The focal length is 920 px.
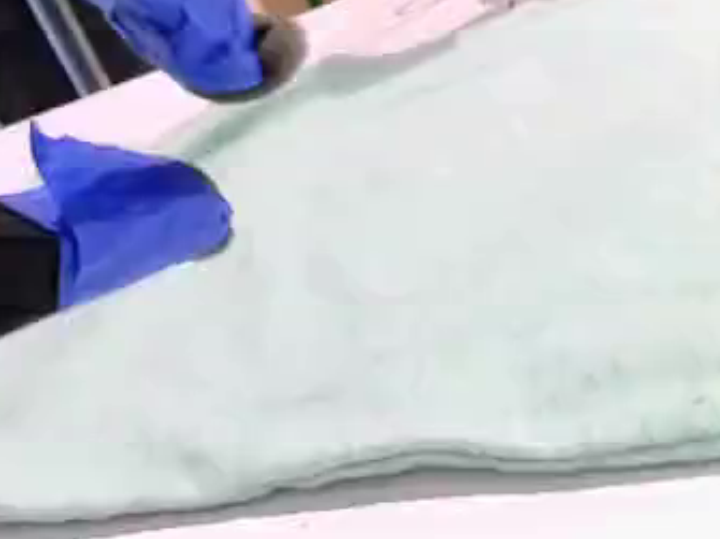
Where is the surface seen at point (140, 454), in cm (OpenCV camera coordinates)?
(-4.0, 3.7, 17.1)

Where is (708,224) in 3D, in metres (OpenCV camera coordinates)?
(0.059, -0.009, 0.163)

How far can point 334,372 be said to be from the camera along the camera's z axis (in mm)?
167

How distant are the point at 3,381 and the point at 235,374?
76 mm

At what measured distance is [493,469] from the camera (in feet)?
0.435

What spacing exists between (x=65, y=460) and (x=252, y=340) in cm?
4.4

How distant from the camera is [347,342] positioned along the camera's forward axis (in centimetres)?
17.5

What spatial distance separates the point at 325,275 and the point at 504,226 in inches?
1.62

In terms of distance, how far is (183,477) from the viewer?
0.159m

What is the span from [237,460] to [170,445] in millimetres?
18

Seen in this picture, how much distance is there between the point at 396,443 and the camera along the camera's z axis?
0.141 m

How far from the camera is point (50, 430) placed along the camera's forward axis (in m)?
0.192

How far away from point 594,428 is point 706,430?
0.014 meters

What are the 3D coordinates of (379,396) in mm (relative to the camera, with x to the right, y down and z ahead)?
(3, 23, 154)

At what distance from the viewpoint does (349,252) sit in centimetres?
21.2

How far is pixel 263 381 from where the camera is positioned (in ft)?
0.573

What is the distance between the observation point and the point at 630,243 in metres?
0.167

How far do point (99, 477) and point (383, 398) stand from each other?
0.057 meters
